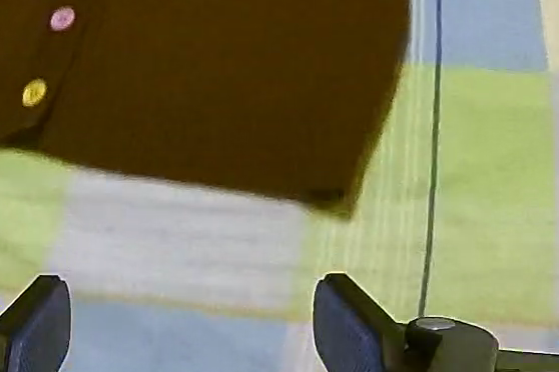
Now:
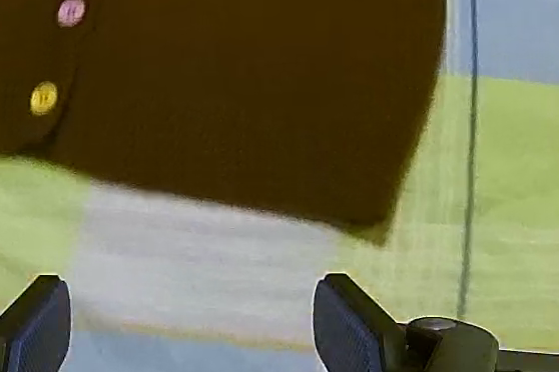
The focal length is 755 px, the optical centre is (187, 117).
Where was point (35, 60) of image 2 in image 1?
[28, 61]
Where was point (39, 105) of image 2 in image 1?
[30, 99]
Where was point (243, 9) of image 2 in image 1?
[220, 13]
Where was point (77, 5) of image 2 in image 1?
[68, 14]
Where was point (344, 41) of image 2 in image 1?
[313, 38]
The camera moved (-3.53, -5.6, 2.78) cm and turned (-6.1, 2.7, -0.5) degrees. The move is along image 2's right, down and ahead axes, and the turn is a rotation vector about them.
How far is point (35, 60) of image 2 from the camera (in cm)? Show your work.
Same point in image 1: (28, 61)
Lens distortion: small
Corrected for the turn = (28, 61) rotated by (6.1, -2.7, 0.5) degrees = (-11, -23)
Shift in y = -23 - 60 = -83 px
Pixels from centre = -23 - 117 = -140 px
Depth = (focal length · move down - pixels from centre · move ahead) / shift = (755 · (-5.6) - (-140) · 2.78) / (-83) = (-4228 - (-389.2)) / (-83) = -3838.8 / (-83) = 46.3 cm
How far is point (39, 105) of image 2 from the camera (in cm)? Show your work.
Same point in image 1: (30, 99)
Lens distortion: small
Corrected for the turn = (30, 99) rotated by (6.1, -2.7, 0.5) degrees = (-9, 16)
Shift in y = 16 - 105 = -89 px
Pixels from centre = 16 - 117 = -101 px
Depth = (focal length · move down - pixels from centre · move ahead) / shift = (755 · (-5.6) - (-101) · 2.78) / (-89) = (-4228 - (-280.78)) / (-89) = -3947.22 / (-89) = 44.4 cm
